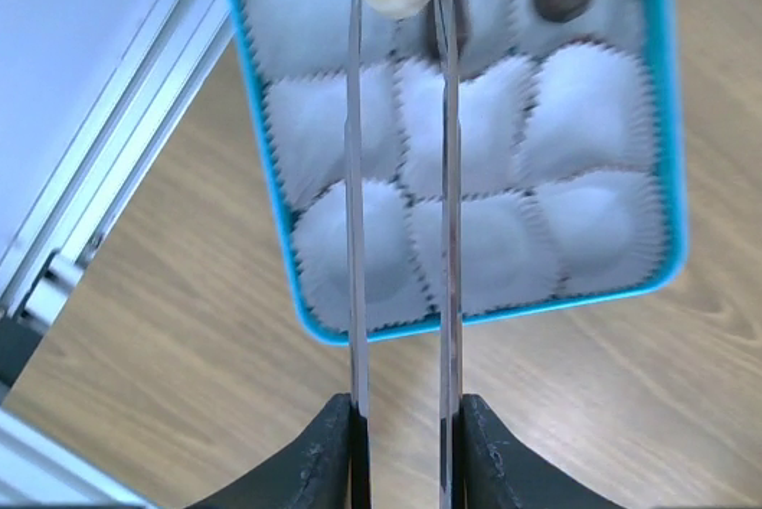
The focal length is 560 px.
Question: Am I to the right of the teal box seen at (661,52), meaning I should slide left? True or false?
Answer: false

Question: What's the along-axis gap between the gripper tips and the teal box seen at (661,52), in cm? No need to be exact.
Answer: The forward distance from the fingertips along the tool axis to the teal box seen at (661,52) is 17 centimetres.

